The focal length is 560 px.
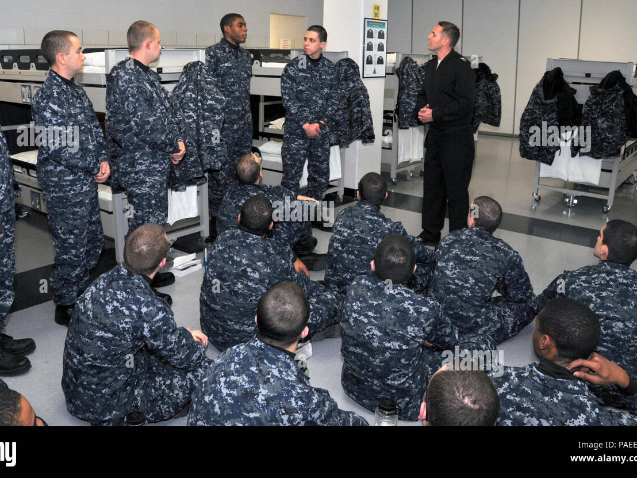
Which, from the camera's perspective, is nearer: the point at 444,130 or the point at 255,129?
the point at 444,130

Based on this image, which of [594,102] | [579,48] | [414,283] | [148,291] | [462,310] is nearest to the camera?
[148,291]

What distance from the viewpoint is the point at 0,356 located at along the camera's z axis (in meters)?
2.84

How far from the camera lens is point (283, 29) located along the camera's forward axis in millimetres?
10673

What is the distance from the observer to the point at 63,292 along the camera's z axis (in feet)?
10.9

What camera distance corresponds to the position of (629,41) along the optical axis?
29.2 feet

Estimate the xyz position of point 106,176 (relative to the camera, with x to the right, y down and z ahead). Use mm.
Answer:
(-1274, -376, 3345)

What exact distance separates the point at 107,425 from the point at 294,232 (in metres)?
1.88

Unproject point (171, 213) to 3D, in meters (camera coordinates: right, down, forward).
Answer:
(-1.15, -0.20, 4.37)

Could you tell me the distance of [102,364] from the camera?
218cm

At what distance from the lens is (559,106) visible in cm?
565

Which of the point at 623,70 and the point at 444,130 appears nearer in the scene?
the point at 444,130

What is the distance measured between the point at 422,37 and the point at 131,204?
912cm

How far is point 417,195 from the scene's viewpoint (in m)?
6.46

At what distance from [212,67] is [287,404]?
13.0ft

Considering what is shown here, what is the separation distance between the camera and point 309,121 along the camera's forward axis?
4.97 m

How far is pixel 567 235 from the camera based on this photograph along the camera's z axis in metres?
5.13

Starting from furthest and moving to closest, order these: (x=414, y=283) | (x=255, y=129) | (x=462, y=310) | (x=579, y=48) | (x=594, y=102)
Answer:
(x=579, y=48) > (x=255, y=129) > (x=594, y=102) > (x=414, y=283) > (x=462, y=310)

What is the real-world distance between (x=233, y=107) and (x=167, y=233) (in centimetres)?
130

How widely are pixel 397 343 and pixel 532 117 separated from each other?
14.0ft

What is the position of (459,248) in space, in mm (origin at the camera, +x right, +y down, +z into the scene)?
(721, 47, 2902)

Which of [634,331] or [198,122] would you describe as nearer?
[634,331]

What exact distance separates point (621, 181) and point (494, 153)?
9.87ft
